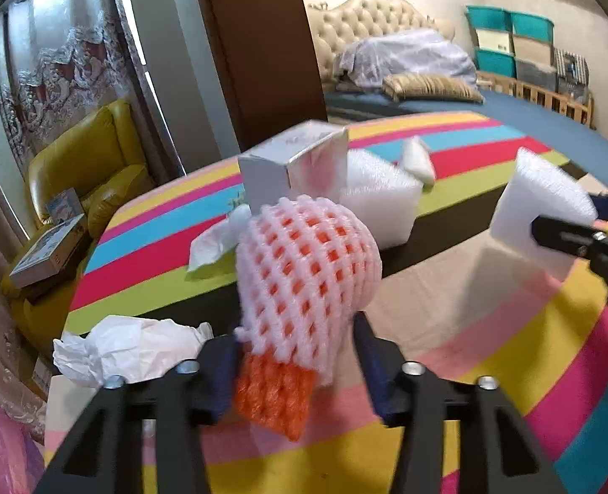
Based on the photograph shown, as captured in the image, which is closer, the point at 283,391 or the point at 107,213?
the point at 283,391

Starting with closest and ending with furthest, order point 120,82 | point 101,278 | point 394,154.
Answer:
1. point 101,278
2. point 394,154
3. point 120,82

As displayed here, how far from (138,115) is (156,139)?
0.207 metres

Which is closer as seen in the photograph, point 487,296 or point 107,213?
point 487,296

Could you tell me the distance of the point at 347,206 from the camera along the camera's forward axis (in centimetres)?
15.9

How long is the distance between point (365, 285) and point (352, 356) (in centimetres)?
4.7

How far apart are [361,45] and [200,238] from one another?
1.730 metres

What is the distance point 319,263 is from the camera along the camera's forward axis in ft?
0.320

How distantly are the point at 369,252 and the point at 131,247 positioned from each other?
0.958 ft

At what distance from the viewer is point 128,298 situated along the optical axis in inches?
8.02

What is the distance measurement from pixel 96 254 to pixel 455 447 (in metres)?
0.439

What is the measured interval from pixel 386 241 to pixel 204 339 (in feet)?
0.454

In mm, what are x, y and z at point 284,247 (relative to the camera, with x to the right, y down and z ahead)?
(-8, 0, 99)

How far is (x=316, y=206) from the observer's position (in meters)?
0.112

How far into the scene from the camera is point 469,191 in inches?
8.88

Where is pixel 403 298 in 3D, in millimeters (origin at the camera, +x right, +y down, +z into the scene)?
(63, 33, 154)

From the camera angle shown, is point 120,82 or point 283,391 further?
point 120,82

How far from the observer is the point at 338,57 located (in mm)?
1418

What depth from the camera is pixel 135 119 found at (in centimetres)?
117.4

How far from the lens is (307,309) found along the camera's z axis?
92 mm

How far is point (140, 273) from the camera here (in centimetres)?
22.9

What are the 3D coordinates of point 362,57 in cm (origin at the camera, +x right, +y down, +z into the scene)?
(37.2, -119.4, 129.0)

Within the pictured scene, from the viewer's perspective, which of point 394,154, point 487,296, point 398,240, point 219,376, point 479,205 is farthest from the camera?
point 394,154
